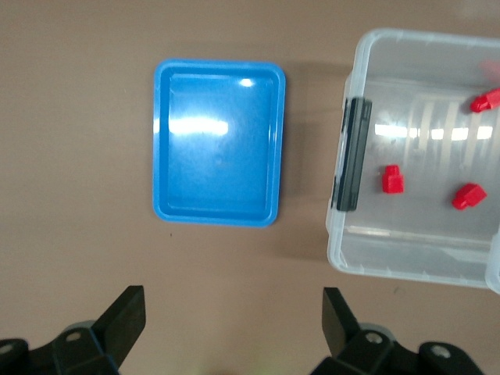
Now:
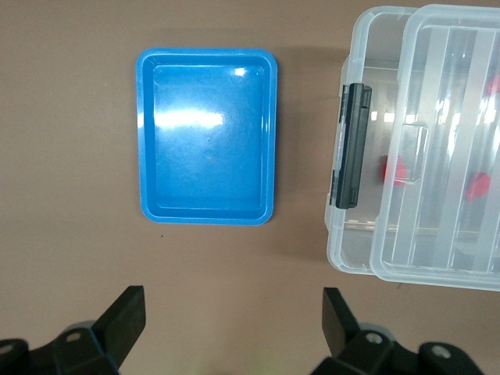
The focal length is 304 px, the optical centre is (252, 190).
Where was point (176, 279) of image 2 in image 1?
[183, 276]
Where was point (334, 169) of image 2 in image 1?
[336, 175]
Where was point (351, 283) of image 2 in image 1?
[349, 284]
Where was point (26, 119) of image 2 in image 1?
[49, 121]
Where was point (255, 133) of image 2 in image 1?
[262, 140]
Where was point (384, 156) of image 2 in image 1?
[383, 166]
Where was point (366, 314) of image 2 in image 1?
[366, 314]
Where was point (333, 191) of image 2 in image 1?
[335, 195]
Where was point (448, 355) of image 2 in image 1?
on the gripper
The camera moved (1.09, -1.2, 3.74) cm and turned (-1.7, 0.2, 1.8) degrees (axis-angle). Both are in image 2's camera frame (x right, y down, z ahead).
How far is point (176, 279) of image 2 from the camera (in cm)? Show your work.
Same point in image 1: (183, 276)
Lens distortion: small
With the camera's turn undone = (183, 276) rotated by (1.7, -0.2, -1.8) degrees = (185, 269)
Disparity in y = 269 - 279 = -10 px
Pixels from centre = 269 - 190 = 79 px
Depth = (focal length * move down - pixels from centre * move ahead) / disparity = (304 * (-1.2) - 79 * 3.74) / (-10) = (-364.8 - 295.46) / (-10) = -660.26 / (-10) = 66.0 cm
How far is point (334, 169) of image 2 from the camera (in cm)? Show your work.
Same point in image 1: (336, 175)
Lens distortion: small
With the camera's turn undone = (336, 175) rotated by (1.7, -0.2, -1.8) degrees = (334, 163)
Disparity in y = 163 - 169 = -6 px, too small to triangulate
Estimated depth ≈ 45.4 cm
